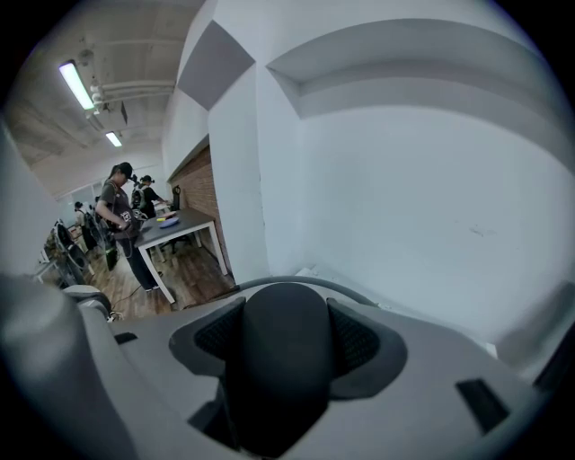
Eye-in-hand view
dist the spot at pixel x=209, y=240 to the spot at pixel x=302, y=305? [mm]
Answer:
1883
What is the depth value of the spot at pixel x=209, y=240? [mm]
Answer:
1666
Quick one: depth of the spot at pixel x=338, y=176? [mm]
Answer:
402
